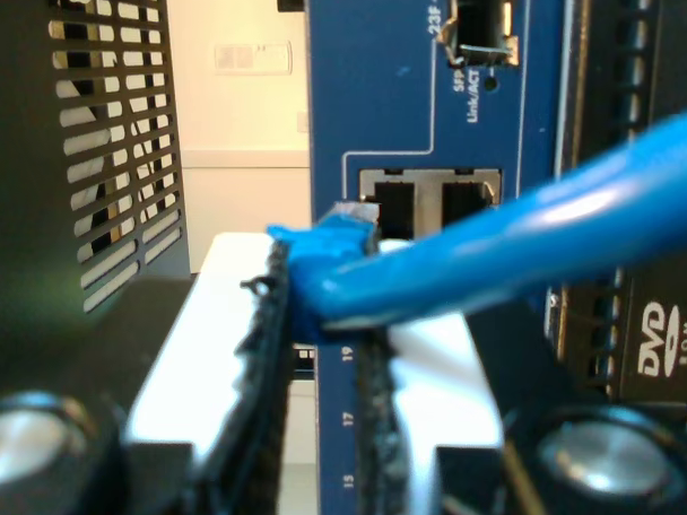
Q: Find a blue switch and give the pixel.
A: (393, 89)
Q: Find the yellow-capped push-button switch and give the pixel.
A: I don't see the yellow-capped push-button switch anywhere in the frame.
